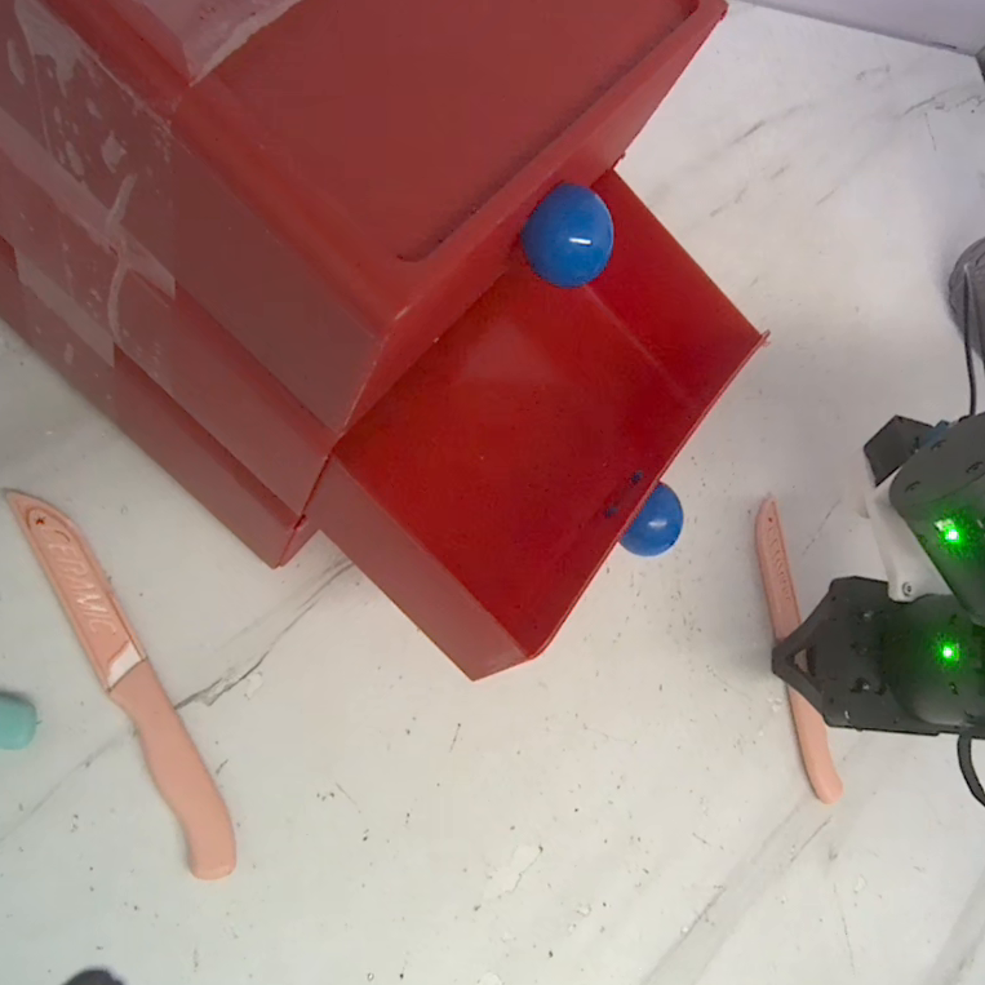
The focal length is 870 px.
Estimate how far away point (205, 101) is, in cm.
20.5
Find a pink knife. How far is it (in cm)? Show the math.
Position in the image: (183, 784)
Opposite edges: (42, 502), (227, 876)
Apparent span = √((227 − 42)² + (876 − 502)²) = 417 px
True span ≈ 16.5 cm
Distance from the camera = focal length × true span ÷ apparent span = 870 × 16.5 ÷ 417 = 34.4 cm
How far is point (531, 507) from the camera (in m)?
0.34
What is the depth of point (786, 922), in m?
0.46
